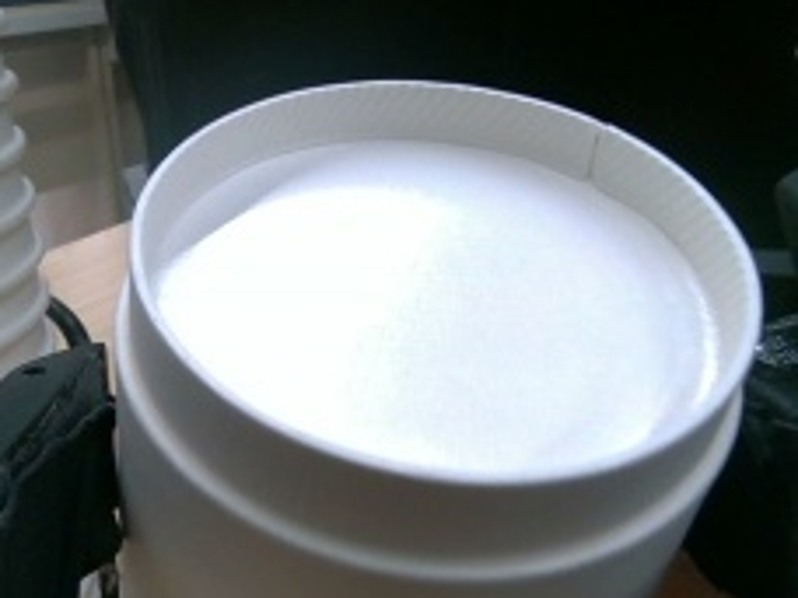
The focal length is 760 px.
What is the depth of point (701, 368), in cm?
7.3
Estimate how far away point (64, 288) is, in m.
0.554
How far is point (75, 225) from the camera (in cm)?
212.0
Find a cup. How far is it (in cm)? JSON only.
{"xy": [411, 487], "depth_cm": 5.8}
